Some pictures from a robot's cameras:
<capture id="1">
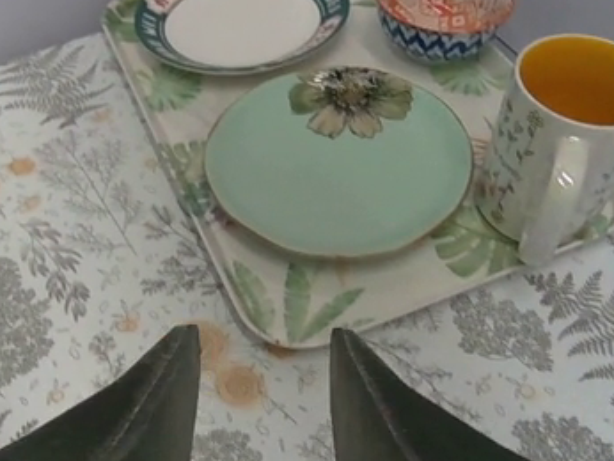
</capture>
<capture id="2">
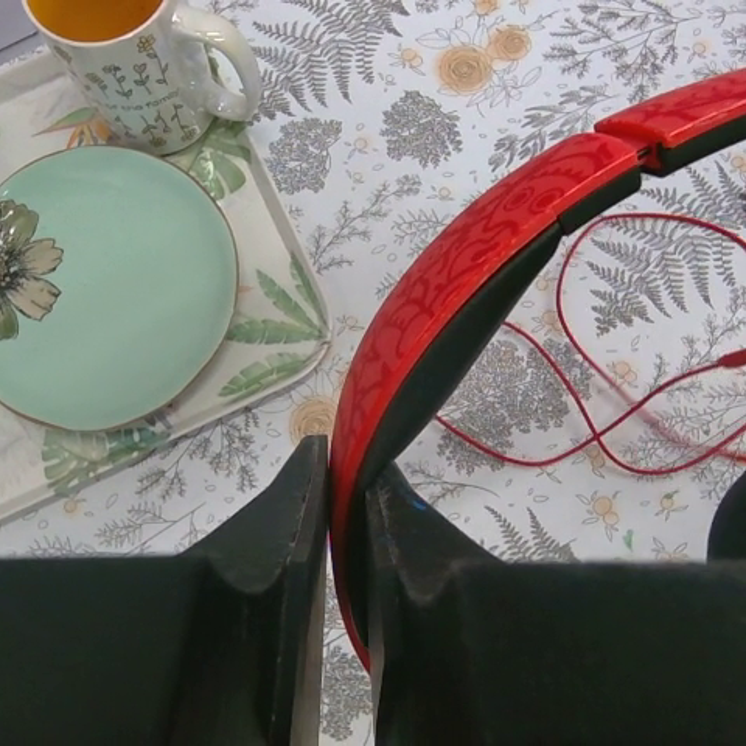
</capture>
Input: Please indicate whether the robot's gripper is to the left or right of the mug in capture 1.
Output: left
